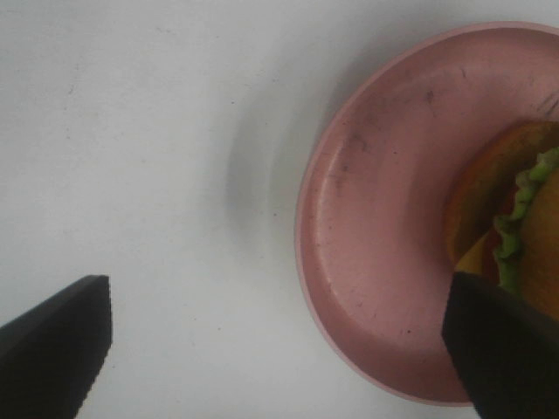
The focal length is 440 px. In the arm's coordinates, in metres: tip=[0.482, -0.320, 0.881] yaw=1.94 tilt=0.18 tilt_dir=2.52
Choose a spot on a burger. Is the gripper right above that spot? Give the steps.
Burger: at (524, 219)
Going straight down, the gripper lands at: (240, 189)
Gap right in the image ~ 0.115 m
Gap up in the image ~ 0.001 m
Image right, in the arm's axes = (cos(yaw), sin(yaw)) = (cos(1.94), sin(1.94)) = (-0.361, 0.933)
Image up, in the arm's axes = (-sin(yaw), cos(yaw)) = (-0.933, -0.361)
Move = gap right * image right + gap up * image up = 0.115 * (-0.361, 0.933) + 0.001 * (-0.933, -0.361) = (-0.042, 0.107) m
Goal = tip + move = (0.482, -0.320) + (-0.042, 0.107) = (0.440, -0.213) m
Distance to move = sqrt((-0.042)**2 + 0.107**2) = 0.115 m
Lined up (within 0.02 m)? 0.115 >= 0.02, so no
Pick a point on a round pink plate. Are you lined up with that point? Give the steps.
Round pink plate: at (376, 236)
Going straight down, the gripper lands at: (240, 189)
Gap right in the image ~ 0.077 m
Gap up in the image ~ -0.029 m
Image right, in the arm's axes = (cos(yaw), sin(yaw)) = (cos(1.94), sin(1.94)) = (-0.361, 0.933)
Image up, in the arm's axes = (-sin(yaw), cos(yaw)) = (-0.933, -0.361)
Move = gap right * image right + gap up * image up = 0.077 * (-0.361, 0.933) + (-0.029) * (-0.933, -0.361) = (-0.001, 0.082) m
Goal = tip + move = (0.482, -0.320) + (-0.001, 0.082) = (0.481, -0.238) m
Distance to move = sqrt((-0.001)**2 + 0.082**2) = 0.082 m
Lined up (within 0.02 m)? 0.082 >= 0.02, so no
